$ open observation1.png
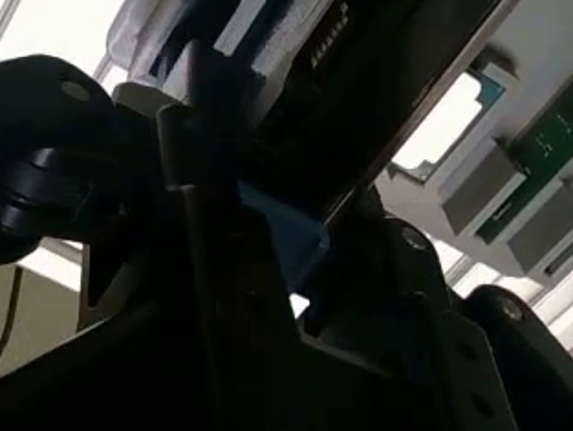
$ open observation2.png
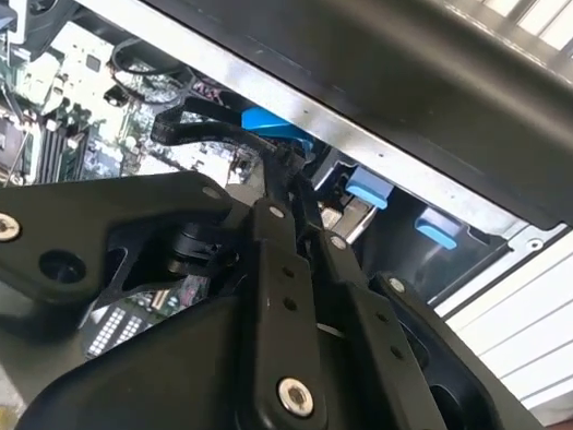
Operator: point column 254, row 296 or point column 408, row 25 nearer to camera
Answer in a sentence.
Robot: Between point column 254, row 296 and point column 408, row 25, the one more in the foreground is point column 254, row 296.
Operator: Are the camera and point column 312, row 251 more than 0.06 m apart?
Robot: Yes
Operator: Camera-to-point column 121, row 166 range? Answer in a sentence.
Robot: The camera sees point column 121, row 166 at a depth of 0.368 m.
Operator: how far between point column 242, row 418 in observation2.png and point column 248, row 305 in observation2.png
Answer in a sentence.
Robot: The estimated distance from point column 248, row 305 in observation2.png to point column 242, row 418 in observation2.png is 0.024 m.
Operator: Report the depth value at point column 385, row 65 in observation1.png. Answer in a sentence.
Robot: The distance between the lens and point column 385, row 65 in observation1.png is 0.103 m.
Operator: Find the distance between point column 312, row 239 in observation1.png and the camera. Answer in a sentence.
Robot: Relative to the camera, point column 312, row 239 in observation1.png sits at a depth of 0.114 m.
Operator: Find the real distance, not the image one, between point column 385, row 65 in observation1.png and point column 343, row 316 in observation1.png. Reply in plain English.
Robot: Straight-line distance, point column 385, row 65 in observation1.png to point column 343, row 316 in observation1.png: 0.040 m.
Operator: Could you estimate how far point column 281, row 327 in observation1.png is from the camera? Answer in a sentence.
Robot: The distance between the camera and point column 281, row 327 in observation1.png comes out to 0.081 m.
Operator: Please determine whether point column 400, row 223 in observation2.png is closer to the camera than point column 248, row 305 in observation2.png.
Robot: No
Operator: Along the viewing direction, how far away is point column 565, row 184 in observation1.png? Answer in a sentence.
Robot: From where the picture was taken, point column 565, row 184 in observation1.png is about 0.295 m away.
